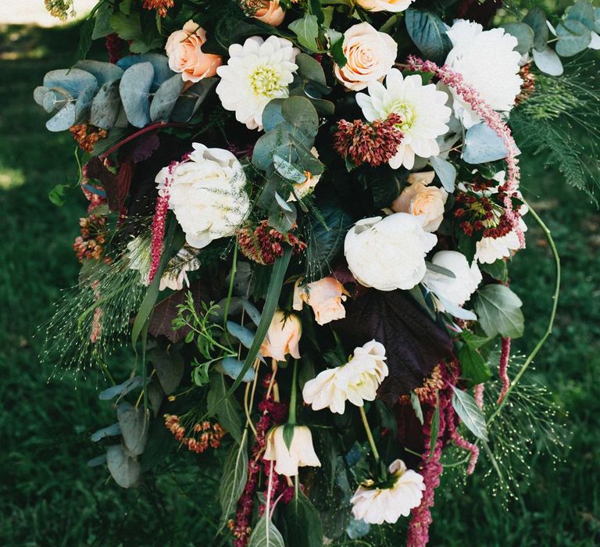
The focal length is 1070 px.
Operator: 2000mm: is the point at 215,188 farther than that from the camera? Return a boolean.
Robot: False
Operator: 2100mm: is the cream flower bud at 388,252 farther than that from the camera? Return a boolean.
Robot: False
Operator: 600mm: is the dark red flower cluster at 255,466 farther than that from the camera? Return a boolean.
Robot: True
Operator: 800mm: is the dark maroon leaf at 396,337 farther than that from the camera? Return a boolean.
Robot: True
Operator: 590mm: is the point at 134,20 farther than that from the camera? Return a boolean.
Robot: True
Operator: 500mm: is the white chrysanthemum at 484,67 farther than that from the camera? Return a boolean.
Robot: True
